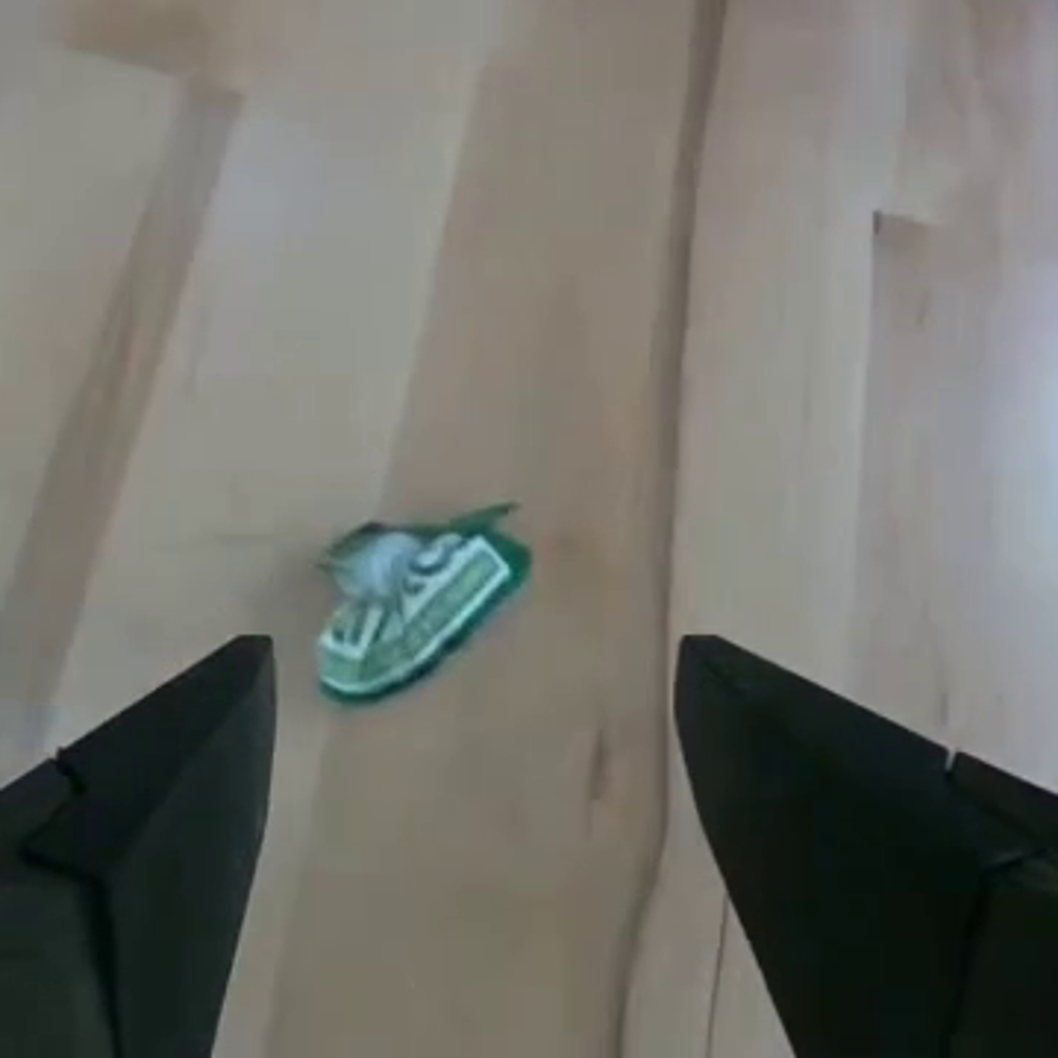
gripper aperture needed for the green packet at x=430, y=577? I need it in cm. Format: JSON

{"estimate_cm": 3.0}

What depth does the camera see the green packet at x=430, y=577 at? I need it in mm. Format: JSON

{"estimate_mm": 152}

